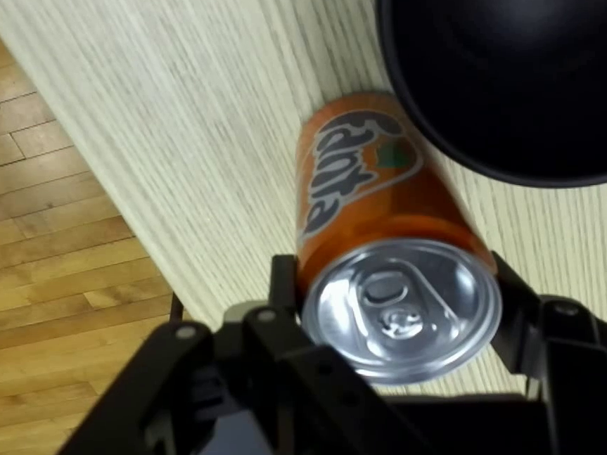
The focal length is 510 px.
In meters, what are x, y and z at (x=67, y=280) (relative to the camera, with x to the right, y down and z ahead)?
(-0.561, 0.126, 1.208)

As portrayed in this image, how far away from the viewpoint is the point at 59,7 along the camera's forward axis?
0.192m

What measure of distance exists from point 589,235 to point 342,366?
206 mm

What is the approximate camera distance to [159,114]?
21.6cm

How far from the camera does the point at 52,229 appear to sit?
112.9 cm

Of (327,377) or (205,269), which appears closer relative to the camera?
(327,377)

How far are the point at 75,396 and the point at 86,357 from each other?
17.5cm

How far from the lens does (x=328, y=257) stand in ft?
0.439

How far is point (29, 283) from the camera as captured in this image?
3.985 ft

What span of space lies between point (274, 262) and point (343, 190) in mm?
30

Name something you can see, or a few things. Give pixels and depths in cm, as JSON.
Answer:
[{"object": "bench", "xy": [200, 156], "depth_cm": 22.7}, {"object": "black bowl", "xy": [552, 86], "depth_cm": 18.7}, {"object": "Fanta can", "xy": [370, 197], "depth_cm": 14.3}]

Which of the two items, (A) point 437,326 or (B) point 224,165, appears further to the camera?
(B) point 224,165

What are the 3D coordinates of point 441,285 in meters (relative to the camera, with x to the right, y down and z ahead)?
(0.036, 0.015, 0.135)

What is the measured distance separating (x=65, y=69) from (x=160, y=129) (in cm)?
4.3

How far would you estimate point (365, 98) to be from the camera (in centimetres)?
20.1

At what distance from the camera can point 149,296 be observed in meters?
1.234

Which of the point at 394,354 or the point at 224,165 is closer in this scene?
the point at 394,354

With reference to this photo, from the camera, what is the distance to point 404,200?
140 mm
